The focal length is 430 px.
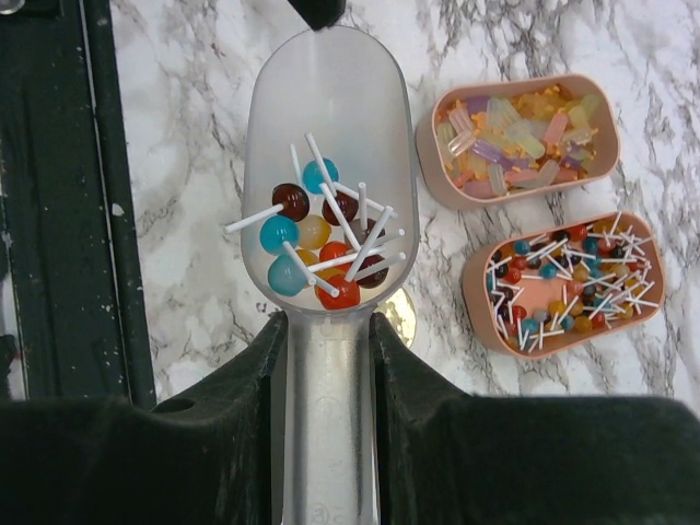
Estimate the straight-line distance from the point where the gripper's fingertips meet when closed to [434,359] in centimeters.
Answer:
24.4

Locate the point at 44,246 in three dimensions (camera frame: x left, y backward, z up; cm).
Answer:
(22.1, -30.3, 1.4)

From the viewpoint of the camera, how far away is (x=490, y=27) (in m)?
0.42

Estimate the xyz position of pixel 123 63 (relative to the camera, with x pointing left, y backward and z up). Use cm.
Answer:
(17.9, -33.0, 15.7)

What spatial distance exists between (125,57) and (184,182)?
0.11m

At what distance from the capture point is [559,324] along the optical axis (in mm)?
390

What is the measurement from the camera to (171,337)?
12.57 inches

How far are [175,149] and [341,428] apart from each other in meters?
0.29

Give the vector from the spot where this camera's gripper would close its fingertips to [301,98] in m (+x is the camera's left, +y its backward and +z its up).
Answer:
(0.014, -0.010, 0.081)

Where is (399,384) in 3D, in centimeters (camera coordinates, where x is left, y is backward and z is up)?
(-0.9, -8.4, -2.3)

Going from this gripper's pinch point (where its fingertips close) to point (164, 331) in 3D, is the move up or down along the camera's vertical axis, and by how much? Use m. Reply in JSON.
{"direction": "down", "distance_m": 0.030}

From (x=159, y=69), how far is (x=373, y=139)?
0.27 meters

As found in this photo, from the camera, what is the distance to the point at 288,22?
0.37 metres

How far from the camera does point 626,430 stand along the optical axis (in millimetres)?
32

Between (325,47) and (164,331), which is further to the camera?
(164,331)

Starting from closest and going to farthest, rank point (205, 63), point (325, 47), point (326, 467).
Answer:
point (326, 467), point (325, 47), point (205, 63)

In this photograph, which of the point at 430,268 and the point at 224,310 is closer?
the point at 224,310

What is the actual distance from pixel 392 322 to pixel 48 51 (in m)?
0.33

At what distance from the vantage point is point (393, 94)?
0.505 feet

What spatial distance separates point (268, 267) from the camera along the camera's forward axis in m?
0.14

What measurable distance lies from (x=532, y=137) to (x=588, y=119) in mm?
68

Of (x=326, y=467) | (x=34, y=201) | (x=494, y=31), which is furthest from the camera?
(x=494, y=31)

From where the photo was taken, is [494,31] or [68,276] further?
[494,31]

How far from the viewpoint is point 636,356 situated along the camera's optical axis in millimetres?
431

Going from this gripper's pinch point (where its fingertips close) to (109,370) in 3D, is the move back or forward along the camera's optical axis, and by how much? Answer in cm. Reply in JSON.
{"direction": "forward", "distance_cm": 15.8}

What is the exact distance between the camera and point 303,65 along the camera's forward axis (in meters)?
0.16

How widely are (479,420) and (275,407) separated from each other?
6.5 centimetres
